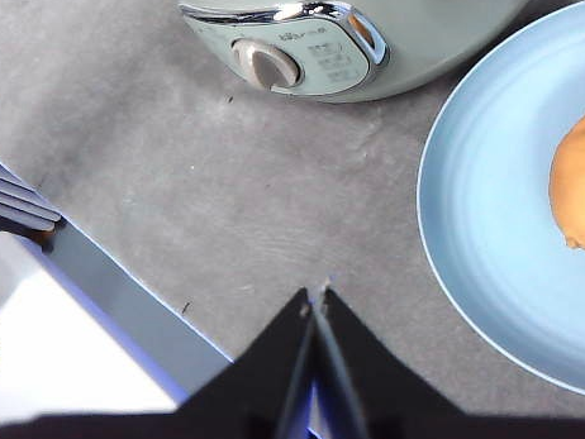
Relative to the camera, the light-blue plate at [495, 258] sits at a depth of 29.8 cm.
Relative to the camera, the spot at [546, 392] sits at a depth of 27.2 cm.
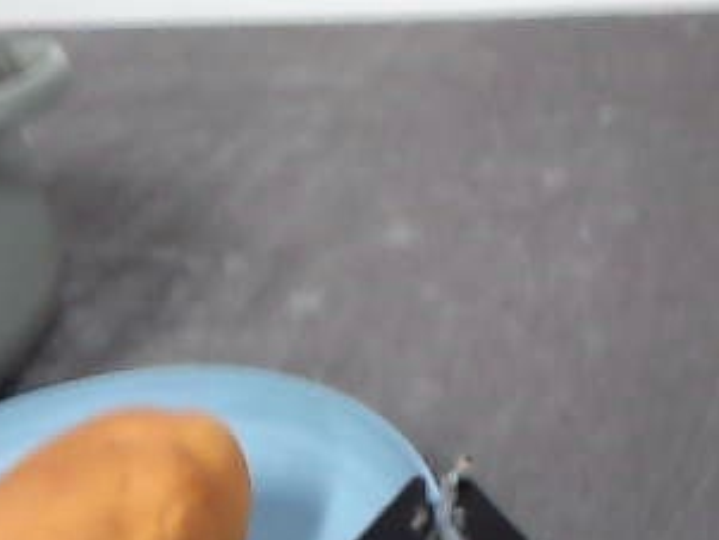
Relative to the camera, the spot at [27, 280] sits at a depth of 40.1 cm.
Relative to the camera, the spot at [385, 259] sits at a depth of 47.4 cm.
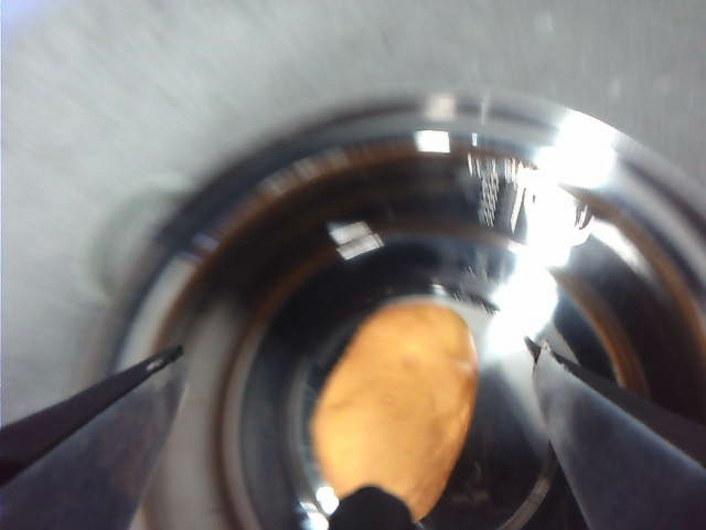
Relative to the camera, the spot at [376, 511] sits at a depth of 11.7 cm.
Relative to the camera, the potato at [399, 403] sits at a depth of 18.0 cm.
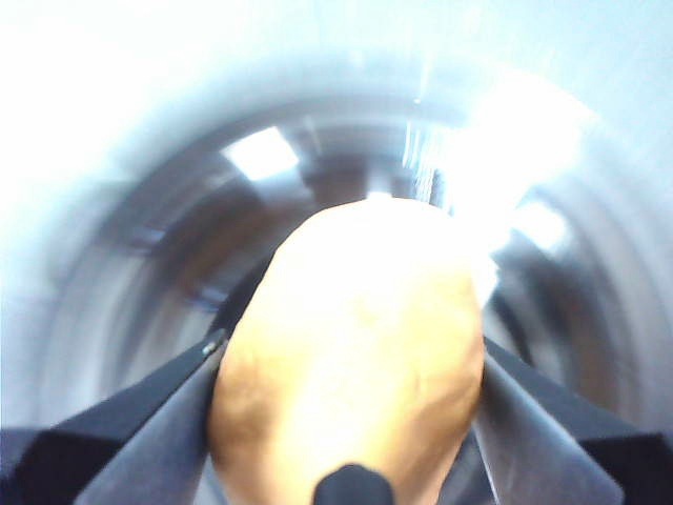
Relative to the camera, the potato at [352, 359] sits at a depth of 9.6 cm.
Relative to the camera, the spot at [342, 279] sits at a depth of 10.3 cm.
